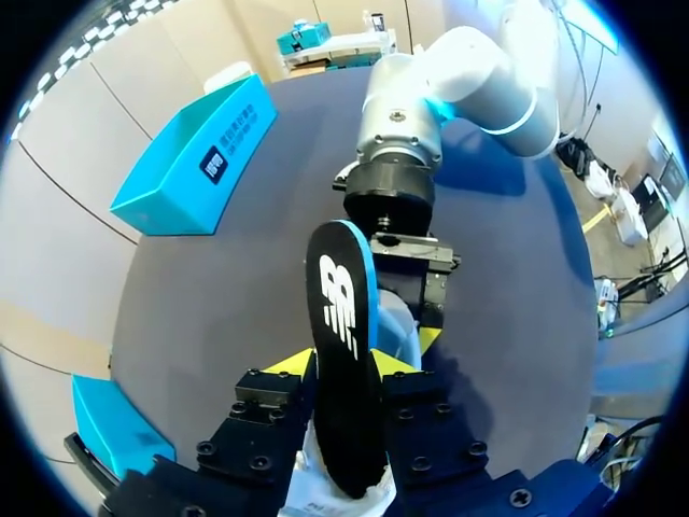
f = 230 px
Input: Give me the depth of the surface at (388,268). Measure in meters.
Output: 0.268 m
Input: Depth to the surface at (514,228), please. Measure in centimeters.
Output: 24.9 cm
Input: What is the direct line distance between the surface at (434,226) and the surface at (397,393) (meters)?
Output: 0.245 m
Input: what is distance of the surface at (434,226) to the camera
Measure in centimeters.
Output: 27.6 cm
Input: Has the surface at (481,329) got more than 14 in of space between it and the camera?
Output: Nope
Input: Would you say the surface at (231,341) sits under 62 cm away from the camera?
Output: Yep
